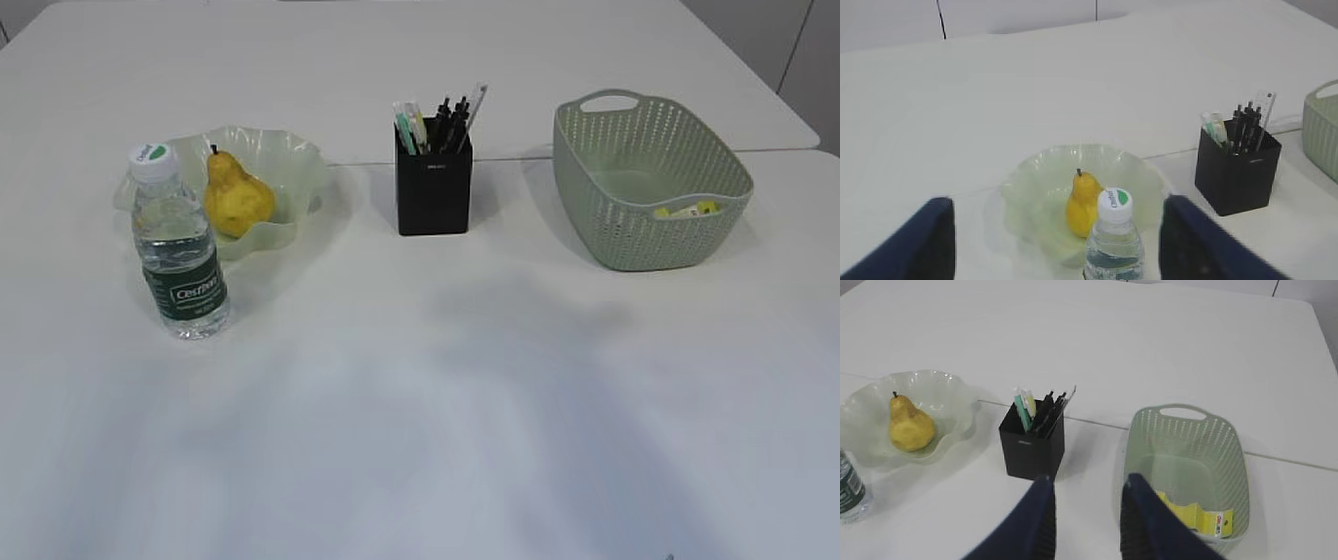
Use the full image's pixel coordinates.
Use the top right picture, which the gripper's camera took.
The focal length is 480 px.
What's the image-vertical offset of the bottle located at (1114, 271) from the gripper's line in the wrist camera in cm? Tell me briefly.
Target offset 23.8 cm down.

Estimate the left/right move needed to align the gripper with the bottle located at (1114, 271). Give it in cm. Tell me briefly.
About 5.8 cm right, I think.

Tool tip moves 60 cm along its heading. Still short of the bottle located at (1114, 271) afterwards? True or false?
false

